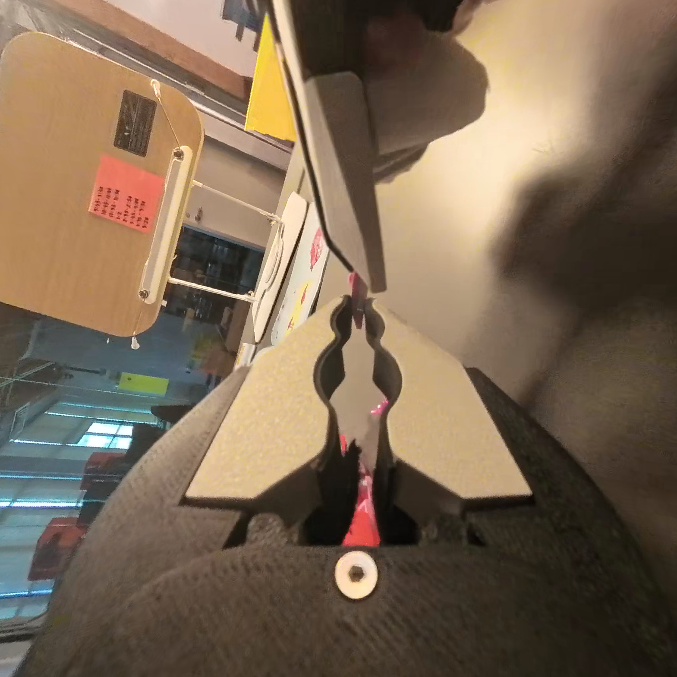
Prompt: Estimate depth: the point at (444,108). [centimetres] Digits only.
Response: 10.6

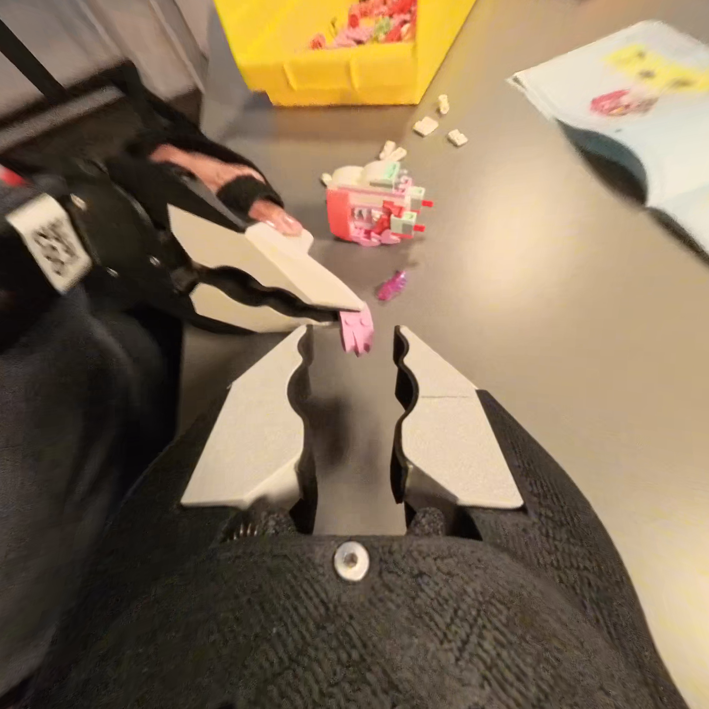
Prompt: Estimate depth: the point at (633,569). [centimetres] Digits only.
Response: 12.8

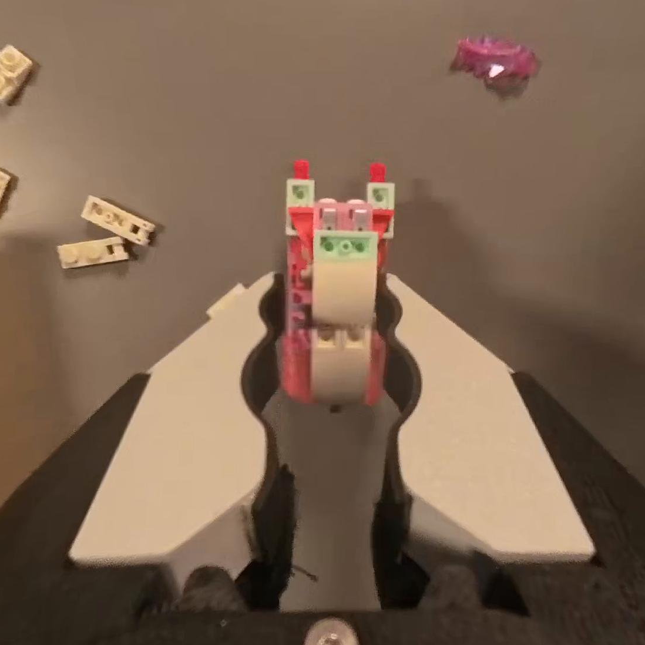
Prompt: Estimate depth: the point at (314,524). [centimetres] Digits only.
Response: 19.0

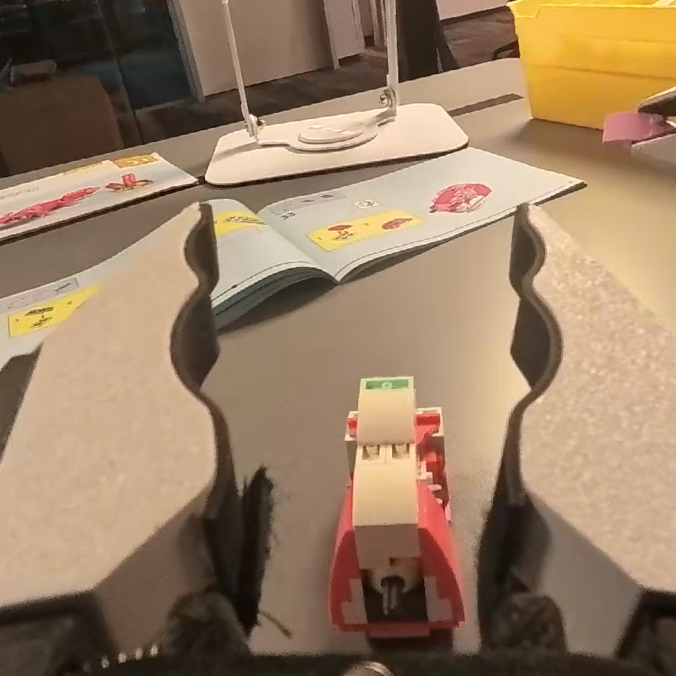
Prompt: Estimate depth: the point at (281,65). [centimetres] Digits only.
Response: 415.0

